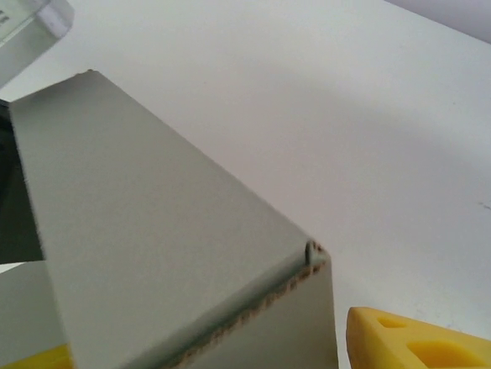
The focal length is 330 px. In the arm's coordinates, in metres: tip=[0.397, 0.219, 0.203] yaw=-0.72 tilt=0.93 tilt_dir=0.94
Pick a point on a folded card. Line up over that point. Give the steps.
Folded card: at (159, 251)
Where the gripper would land: (248, 325)
Error right in the picture ≈ -0.012 m
Error up in the picture ≈ 0.009 m
Picture right, in the arm's axes = (cos(yaw), sin(yaw)) = (cos(-0.72), sin(-0.72)) = (0.752, -0.659)
Picture up, in the arm's axes = (-sin(yaw), cos(yaw)) = (0.659, 0.752)
Move = error right × picture right + error up × picture up = -0.012 × (0.752, -0.659) + 0.009 × (0.659, 0.752) = (-0.003, 0.015) m
New position = tip + move = (0.397, 0.219) + (-0.003, 0.015) = (0.394, 0.234) m
Distance to move = √((-0.003)² + 0.015²) = 0.015 m
Lined up before the move (within 0.02 m)? 0.015 < 0.02, so yes
